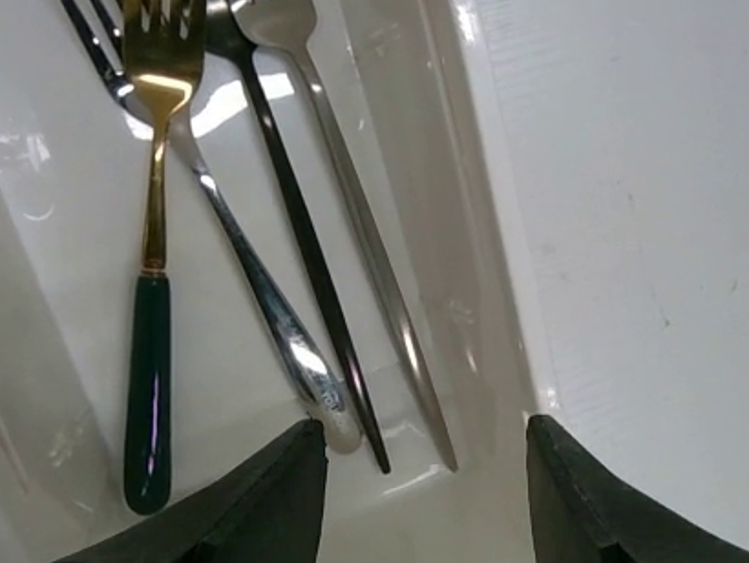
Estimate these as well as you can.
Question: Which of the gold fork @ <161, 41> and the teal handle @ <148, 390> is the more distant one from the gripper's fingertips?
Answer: gold fork

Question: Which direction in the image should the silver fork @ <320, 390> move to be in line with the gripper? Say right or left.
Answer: right

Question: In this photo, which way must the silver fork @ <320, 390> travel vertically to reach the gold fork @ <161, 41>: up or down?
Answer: up

